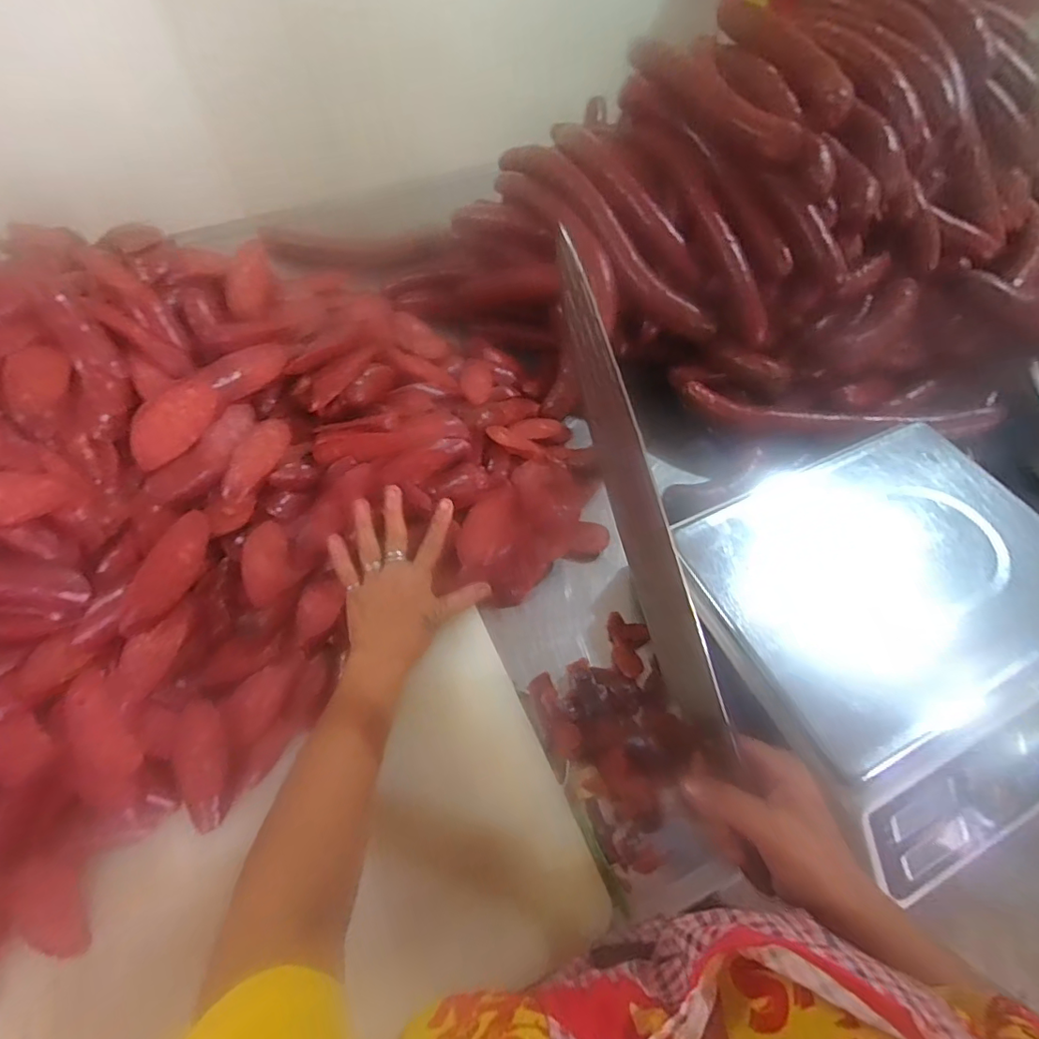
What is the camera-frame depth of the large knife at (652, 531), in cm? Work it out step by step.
Edges: (563, 227), (733, 773)
True span across the line of sight ≈ 34.0 cm
Span in pixels = √((733 − 563)² + (773 − 227)²) = 572 px
Focal length ≈ 540 px
Depth = focal length × true span ÷ span in pixels = 540 × 34.0 ÷ 572 = 32.1 cm
